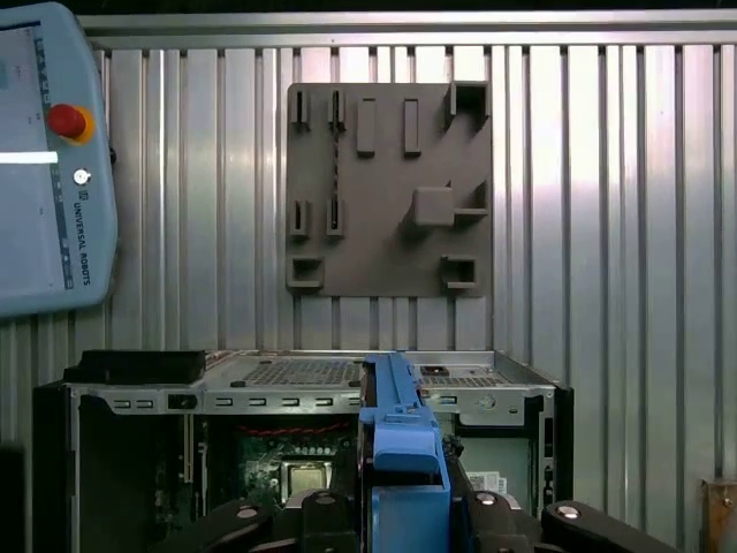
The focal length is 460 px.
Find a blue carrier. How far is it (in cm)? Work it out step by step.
Location: (397, 438)
Edges: (359, 454), (443, 452)
Size in the image = sqrt((443 - 359)^2 + (454 - 452)^2) = 84 px
Actual size: about 2.6 cm
Depth = focal length * actual size / size in the image = 460 * 2.6 / 84 = 14.2 cm
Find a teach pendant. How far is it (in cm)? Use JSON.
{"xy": [46, 161], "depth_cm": 43.3}
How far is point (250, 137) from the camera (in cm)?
46.9
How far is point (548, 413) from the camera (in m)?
0.304
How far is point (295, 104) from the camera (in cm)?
43.9
